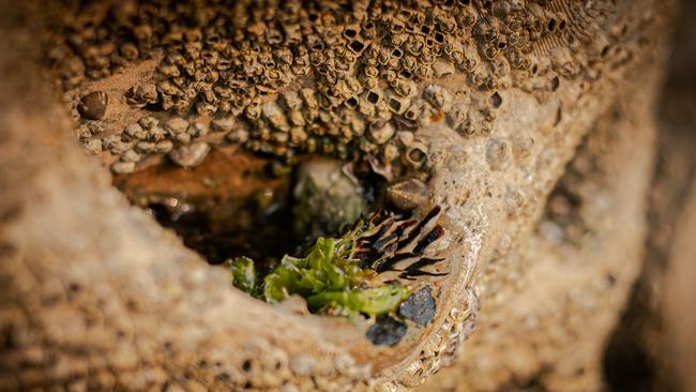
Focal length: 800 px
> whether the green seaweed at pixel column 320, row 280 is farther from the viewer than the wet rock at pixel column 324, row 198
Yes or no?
No
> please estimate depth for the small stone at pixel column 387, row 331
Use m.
0.294 metres
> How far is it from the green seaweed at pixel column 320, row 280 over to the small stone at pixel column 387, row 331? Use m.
0.031 metres
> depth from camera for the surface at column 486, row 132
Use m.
0.331 metres
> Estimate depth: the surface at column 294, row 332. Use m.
0.280 metres
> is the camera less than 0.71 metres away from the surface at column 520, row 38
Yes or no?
Yes
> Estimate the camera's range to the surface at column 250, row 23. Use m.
0.292 metres
